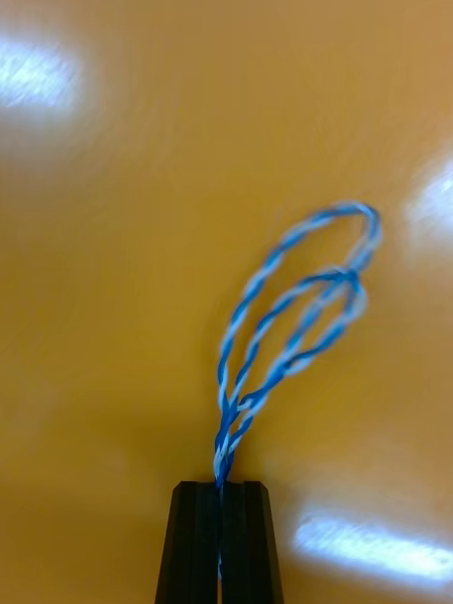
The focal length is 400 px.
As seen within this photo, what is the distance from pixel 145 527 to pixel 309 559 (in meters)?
0.046

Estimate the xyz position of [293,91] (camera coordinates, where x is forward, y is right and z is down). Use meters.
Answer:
(0.083, 0.014, -0.044)

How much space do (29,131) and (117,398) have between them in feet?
0.218

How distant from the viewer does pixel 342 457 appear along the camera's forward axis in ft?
0.330

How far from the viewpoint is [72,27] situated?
0.272 ft

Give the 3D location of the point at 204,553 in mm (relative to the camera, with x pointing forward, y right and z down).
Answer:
(84, -5, 54)

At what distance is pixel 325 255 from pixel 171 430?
0.058 meters

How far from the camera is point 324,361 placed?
0.095 m

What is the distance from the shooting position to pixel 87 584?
4.56 inches

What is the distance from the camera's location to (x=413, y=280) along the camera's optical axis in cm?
9.0

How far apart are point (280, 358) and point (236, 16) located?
7.4 centimetres

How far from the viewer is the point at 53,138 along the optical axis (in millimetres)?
88

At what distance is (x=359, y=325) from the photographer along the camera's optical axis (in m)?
0.093

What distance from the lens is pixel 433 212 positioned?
0.086 metres

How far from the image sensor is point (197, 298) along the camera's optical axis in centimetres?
9.4

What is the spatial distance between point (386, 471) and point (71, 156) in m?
0.108

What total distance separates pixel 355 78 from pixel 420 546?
11.6 centimetres

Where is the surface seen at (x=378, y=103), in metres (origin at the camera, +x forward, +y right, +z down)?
(0.082, 0.032, -0.041)
